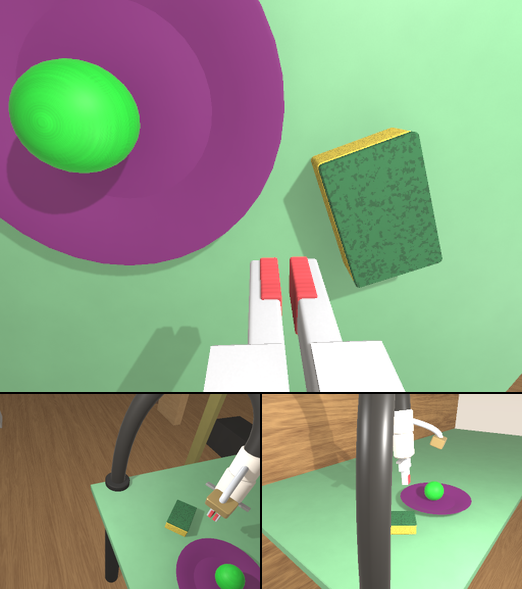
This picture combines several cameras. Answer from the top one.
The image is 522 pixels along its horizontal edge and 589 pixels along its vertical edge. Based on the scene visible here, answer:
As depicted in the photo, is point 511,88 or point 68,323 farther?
point 68,323

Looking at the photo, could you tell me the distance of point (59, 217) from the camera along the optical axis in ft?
0.722

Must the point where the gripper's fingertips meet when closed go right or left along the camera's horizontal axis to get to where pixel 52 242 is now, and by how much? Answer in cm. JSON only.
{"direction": "left", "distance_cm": 17.3}

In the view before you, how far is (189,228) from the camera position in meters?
0.222

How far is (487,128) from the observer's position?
0.709 feet

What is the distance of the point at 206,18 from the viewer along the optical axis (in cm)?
18.1

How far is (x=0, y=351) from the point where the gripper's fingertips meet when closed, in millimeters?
328

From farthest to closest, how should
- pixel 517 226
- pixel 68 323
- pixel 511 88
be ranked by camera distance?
pixel 68 323 > pixel 517 226 > pixel 511 88

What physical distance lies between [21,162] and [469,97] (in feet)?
1.106

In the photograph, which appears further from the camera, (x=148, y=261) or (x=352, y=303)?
(x=352, y=303)

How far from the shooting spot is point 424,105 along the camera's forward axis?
210 millimetres

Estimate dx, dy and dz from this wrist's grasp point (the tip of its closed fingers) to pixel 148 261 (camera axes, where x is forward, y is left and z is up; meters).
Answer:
(0.095, 0.100, -0.016)

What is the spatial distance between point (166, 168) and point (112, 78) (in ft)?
0.239

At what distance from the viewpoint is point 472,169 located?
22.7cm

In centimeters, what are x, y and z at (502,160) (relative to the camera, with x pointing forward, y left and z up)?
(22.5, -19.2, 2.8)

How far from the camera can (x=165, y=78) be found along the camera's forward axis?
19.8 centimetres

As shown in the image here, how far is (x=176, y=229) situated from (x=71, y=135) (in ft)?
0.334

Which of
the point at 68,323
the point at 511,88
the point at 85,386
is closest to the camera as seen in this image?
the point at 511,88

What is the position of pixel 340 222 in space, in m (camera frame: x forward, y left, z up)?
(0.201, -0.057, -0.019)

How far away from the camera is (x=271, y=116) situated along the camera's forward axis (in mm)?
193

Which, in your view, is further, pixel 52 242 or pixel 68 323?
pixel 68 323

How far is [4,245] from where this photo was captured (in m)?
0.242

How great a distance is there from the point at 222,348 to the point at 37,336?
29.3 centimetres

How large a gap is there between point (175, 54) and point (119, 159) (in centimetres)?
8.1

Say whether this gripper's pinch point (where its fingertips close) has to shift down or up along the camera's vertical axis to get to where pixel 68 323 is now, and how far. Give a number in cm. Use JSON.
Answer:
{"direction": "down", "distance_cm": 8.6}

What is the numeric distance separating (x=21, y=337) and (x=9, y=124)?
20.8 centimetres

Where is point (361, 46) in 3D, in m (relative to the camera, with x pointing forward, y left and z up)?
(0.197, -0.070, 0.104)
